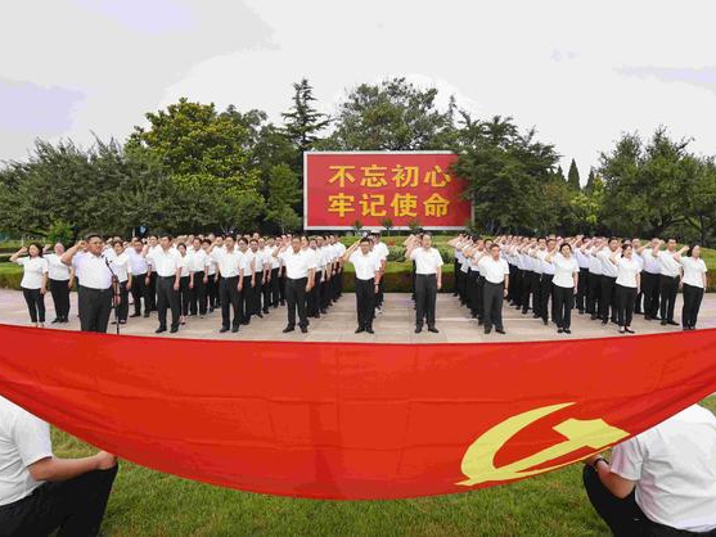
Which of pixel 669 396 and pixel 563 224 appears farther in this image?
pixel 563 224

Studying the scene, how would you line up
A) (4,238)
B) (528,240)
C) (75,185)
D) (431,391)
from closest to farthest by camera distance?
(431,391)
(528,240)
(75,185)
(4,238)

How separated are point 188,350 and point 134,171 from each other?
23064 millimetres

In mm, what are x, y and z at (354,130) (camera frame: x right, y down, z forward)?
(-305, -10805, 42936)

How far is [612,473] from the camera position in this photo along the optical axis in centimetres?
250

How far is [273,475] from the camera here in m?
2.17

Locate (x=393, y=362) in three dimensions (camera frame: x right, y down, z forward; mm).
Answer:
(135, 355, 2065)

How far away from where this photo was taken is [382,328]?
11292mm

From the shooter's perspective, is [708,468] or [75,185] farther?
[75,185]

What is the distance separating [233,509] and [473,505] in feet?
5.67

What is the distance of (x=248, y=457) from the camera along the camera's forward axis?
2138 mm

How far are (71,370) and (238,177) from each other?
31853mm

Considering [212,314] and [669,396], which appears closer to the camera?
[669,396]

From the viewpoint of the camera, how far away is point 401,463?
6.98 ft

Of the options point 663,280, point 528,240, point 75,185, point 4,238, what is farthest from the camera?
point 4,238

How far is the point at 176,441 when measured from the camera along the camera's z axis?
7.00ft

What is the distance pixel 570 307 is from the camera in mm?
10556

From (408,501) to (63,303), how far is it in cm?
1014

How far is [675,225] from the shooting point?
34.0m

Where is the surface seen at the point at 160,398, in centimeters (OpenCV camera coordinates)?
(-77, 50, 212)

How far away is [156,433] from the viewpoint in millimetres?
2136

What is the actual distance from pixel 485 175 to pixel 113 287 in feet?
71.7

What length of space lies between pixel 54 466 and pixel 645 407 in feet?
8.77
